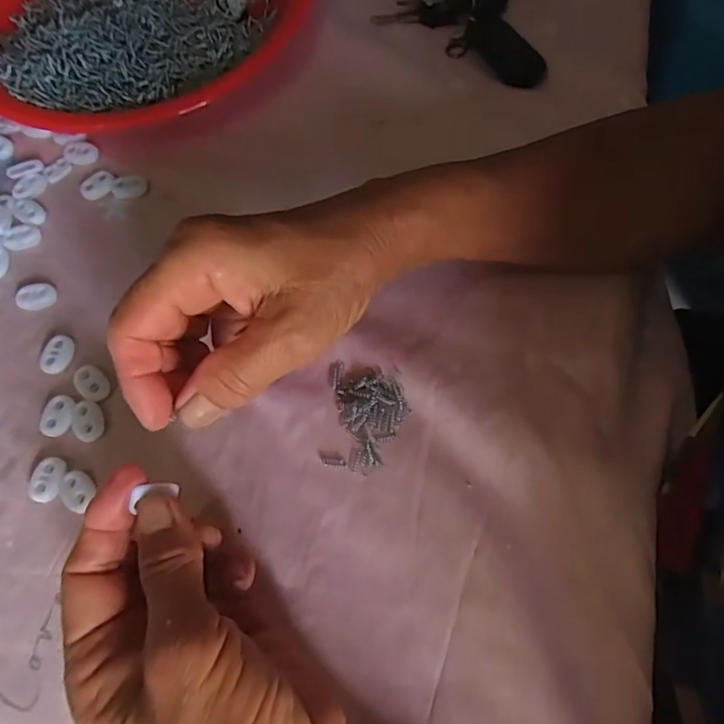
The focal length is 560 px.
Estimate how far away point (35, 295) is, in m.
0.321
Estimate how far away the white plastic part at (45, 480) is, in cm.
28.1
